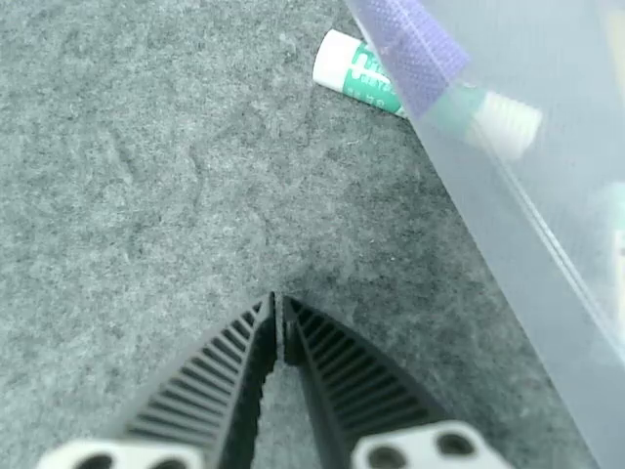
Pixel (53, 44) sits 19 centimeters from the camera.
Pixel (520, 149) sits 16 centimeters from the camera.
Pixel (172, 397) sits 9 centimeters from the camera.
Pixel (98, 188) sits 17 centimeters from the camera.
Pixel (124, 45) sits 19 centimeters from the camera.
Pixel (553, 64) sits 17 centimeters from the camera.
